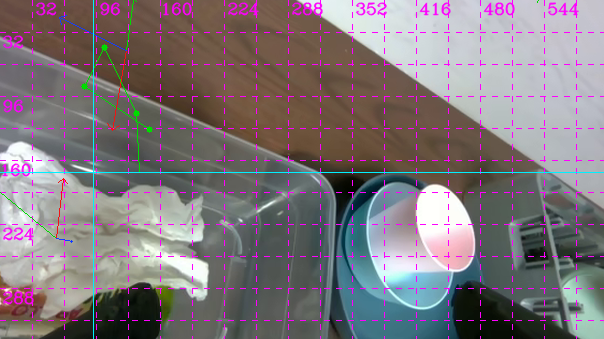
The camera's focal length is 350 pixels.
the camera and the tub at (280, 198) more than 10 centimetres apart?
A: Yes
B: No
A: Yes
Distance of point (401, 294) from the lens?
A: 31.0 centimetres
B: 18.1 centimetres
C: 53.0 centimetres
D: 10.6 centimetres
A: 31.0 centimetres
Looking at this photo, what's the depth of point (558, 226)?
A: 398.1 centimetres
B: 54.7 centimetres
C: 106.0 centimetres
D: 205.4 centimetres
B: 54.7 centimetres
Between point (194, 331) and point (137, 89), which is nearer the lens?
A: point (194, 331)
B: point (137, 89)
A: point (194, 331)
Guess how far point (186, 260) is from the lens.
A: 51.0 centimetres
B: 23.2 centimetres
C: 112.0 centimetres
B: 23.2 centimetres
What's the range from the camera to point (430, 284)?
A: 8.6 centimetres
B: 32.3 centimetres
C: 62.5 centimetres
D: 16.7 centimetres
B: 32.3 centimetres
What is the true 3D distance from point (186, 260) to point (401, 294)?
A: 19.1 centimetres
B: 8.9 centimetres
A: 19.1 centimetres
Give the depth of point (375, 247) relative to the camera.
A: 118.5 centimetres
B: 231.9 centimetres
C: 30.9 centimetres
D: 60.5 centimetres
C: 30.9 centimetres
